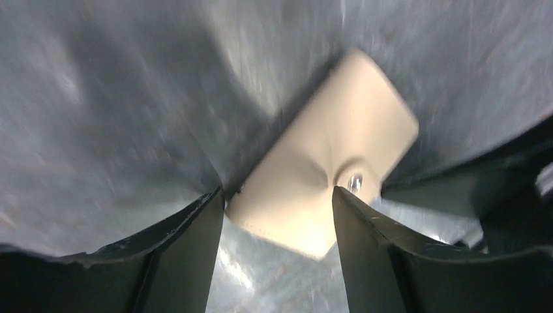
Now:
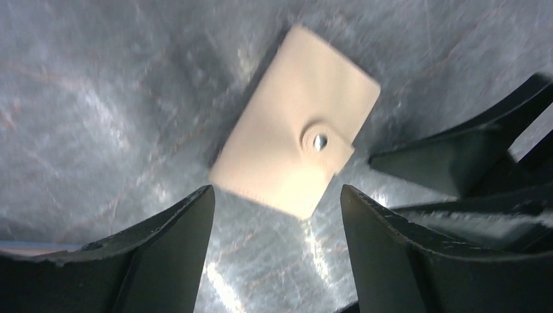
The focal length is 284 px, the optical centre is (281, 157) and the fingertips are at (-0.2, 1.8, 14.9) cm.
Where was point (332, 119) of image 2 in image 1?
[369, 159]
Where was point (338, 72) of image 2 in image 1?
[382, 108]
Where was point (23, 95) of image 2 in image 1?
[20, 191]
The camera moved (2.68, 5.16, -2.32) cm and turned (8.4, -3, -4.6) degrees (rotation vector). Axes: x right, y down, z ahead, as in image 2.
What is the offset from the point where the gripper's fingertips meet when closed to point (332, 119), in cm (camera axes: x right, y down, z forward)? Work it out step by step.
Match in image 1: (369, 159)
Lens distortion: small
Without the rotation = (369, 159) rotated by (-8.4, 3, 4.6) degrees = (385, 209)
Shift in y = 209 - 119 = 90 px
Pixels from centre = 209 - 157 = 52 px
Depth = (focal length * move down - pixels from centre * move ahead) / shift = (284 * 5.16 - 52 * (-2.32)) / 90 = (1465.44 - (-120.64)) / 90 = 1586.08 / 90 = 17.6 cm
Right of the camera = (x - centre x) * depth / focal length = (332 - 281) * 17.6 / 284 = 3.2 cm
Down from the camera = (y - centre y) * depth / focal length = (119 - 157) * 17.6 / 284 = -2.4 cm
From the fingertips = (right, down, depth) - fingertips = (3.2, -2.4, 17.6) - (-0.2, 1.8, 14.9) = (3.4, -4.2, 2.7) cm
Between the fingers? no
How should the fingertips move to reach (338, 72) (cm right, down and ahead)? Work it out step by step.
Match in image 1: (382, 108)
Lens distortion: small
Without the rotation = (382, 108) rotated by (-8.4, 3, 4.6) degrees = (400, 158)
Shift in y = 158 - 72 = 86 px
Pixels from centre = 158 - 157 = 1 px
Depth = (focal length * move down - pixels from centre * move ahead) / shift = (284 * 5.16 - 1 * (-2.32)) / 86 = (1465.44 - (-2.32)) / 86 = 1467.76 / 86 = 17.1 cm
Right of the camera = (x - centre x) * depth / focal length = (338 - 281) * 17.1 / 284 = 3.4 cm
Down from the camera = (y - centre y) * depth / focal length = (72 - 157) * 17.1 / 284 = -5.1 cm
From the fingertips = (right, down, depth) - fingertips = (3.4, -5.1, 17.1) - (-0.2, 1.8, 14.9) = (3.6, -6.9, 2.2) cm
Between the fingers? no
